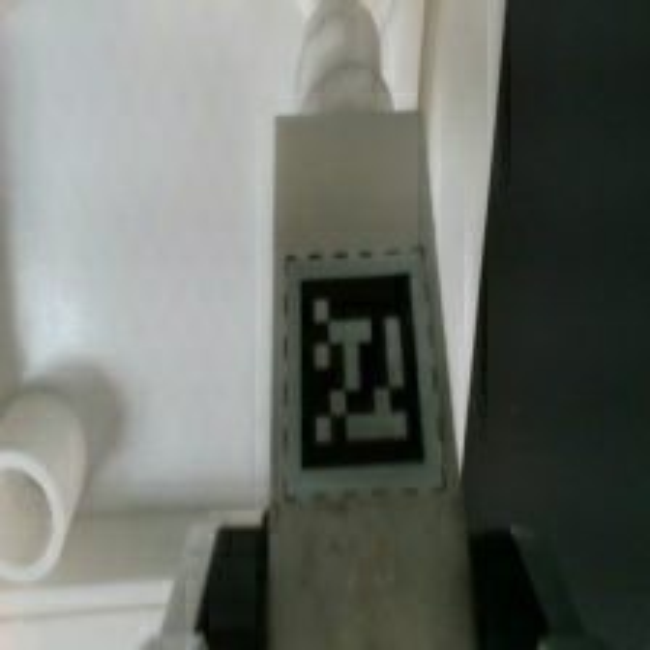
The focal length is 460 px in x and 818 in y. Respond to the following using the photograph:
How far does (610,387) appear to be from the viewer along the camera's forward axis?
21.9cm

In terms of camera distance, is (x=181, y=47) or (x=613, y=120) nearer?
(x=181, y=47)

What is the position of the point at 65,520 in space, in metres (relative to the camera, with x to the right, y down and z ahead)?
(-0.101, 0.043, 0.175)

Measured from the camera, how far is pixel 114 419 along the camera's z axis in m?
0.188

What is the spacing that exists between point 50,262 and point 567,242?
0.212m

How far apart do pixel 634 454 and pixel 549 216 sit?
0.087m

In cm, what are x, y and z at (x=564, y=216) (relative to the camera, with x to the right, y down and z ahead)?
(10.3, -2.6, 20.2)

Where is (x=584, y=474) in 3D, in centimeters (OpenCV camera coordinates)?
(12.4, 4.2, 22.4)

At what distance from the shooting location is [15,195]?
167 mm

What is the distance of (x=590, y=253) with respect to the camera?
0.676 feet

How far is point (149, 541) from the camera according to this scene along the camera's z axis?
19.7 cm

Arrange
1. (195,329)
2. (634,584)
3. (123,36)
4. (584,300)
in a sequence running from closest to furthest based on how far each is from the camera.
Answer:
(123,36), (195,329), (584,300), (634,584)

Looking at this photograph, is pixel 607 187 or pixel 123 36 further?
pixel 607 187

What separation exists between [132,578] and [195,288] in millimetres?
74

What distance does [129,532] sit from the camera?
0.643ft

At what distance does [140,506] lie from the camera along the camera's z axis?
19.7 cm

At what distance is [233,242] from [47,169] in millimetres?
67

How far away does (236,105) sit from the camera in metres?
0.173

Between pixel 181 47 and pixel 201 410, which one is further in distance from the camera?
pixel 201 410

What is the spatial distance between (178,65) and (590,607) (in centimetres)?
24.5

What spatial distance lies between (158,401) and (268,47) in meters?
0.092

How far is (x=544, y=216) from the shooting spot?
7.88 inches

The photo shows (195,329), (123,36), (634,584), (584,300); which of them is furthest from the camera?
(634,584)
